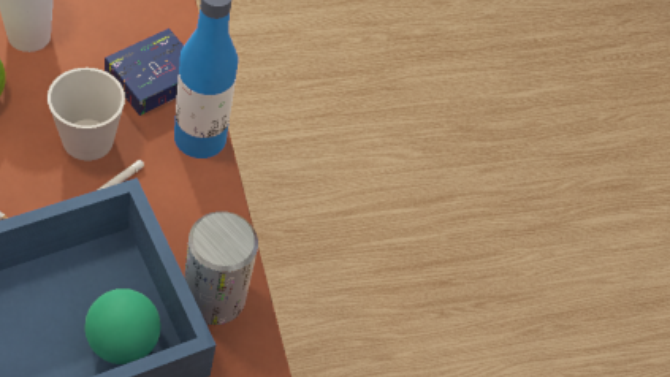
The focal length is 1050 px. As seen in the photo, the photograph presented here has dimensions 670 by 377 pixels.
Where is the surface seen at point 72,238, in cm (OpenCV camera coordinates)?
(-27.1, 5.1, 106.6)

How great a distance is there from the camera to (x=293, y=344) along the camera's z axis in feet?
6.695

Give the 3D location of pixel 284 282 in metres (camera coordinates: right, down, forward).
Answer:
(-0.103, 0.190, 2.112)

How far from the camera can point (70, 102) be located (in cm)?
113.9

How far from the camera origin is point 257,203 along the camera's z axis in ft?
7.230

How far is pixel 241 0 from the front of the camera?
250.9 centimetres

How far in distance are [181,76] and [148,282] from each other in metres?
0.216

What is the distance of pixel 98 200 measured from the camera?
1.034 metres

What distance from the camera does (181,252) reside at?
3.620ft

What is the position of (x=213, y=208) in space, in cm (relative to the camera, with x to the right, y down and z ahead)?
(-13.3, 2.2, 114.1)

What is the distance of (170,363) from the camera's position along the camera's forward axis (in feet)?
3.138

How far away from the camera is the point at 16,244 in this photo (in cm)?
102.5

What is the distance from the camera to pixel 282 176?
225.3 cm
